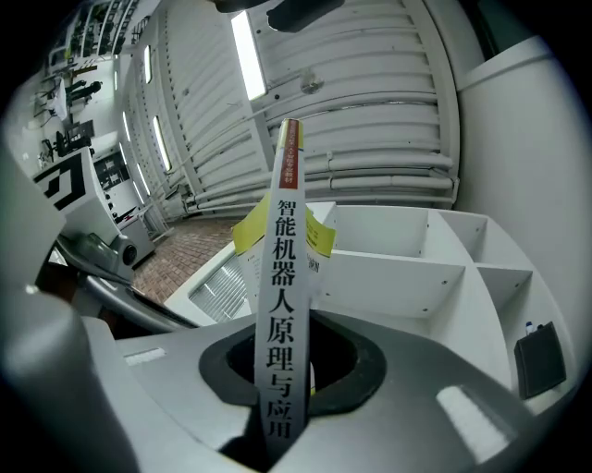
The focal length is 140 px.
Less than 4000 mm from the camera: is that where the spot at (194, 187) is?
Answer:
Yes.
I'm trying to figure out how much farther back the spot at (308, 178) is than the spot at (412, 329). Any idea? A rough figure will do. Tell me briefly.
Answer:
Looks like 949 mm.
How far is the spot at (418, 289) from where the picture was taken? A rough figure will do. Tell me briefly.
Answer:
Roughly 288 mm.
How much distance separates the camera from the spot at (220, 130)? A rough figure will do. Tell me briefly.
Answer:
About 1685 mm from the camera.
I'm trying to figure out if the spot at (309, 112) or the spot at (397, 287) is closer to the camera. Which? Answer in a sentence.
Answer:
The spot at (397, 287) is nearer the lens.
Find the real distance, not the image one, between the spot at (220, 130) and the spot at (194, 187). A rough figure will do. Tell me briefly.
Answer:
Around 1374 mm, point to point.
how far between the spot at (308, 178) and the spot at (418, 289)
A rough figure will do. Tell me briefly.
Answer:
Around 1221 mm, point to point.
